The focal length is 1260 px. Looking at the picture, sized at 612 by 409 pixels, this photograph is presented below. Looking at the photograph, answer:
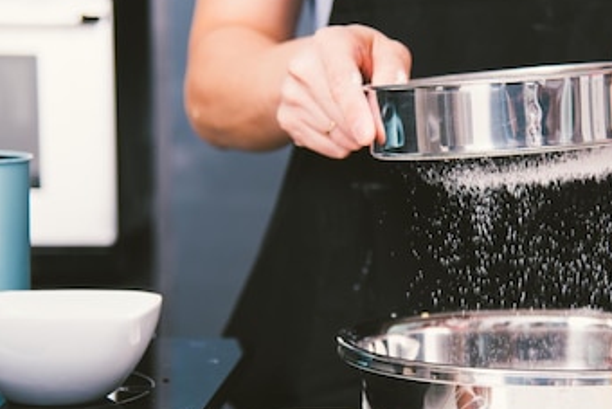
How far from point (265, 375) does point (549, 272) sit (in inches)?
13.6

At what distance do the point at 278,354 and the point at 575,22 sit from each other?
524 millimetres

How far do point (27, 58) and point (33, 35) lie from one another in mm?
41

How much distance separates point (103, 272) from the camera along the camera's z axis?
7.30ft

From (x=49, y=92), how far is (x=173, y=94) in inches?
8.8

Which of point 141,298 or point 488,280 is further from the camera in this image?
point 488,280

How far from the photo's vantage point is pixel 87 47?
7.14 feet

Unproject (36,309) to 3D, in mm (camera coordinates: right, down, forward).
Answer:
(-195, 76, 928)

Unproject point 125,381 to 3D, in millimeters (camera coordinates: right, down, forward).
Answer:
(-134, 131, 943)

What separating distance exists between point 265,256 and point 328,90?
0.57m

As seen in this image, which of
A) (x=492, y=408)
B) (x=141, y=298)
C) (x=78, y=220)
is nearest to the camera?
(x=492, y=408)

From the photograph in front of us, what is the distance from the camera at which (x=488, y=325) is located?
1.02 metres

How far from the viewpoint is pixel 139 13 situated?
2251 millimetres

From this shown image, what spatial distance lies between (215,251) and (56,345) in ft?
4.90

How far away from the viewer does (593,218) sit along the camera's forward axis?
1.35 meters

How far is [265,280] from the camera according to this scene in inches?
61.2

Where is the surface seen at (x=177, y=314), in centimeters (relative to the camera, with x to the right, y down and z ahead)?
(-24, 20, 234)

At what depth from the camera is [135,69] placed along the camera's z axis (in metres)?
2.26

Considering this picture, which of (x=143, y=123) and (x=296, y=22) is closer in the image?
(x=296, y=22)

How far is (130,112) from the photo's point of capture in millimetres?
2260

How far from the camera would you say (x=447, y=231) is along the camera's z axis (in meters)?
1.44

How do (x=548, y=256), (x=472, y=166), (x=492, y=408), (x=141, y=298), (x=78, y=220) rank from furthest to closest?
(x=78, y=220) > (x=548, y=256) > (x=472, y=166) > (x=141, y=298) > (x=492, y=408)

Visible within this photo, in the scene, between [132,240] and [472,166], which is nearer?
[472,166]
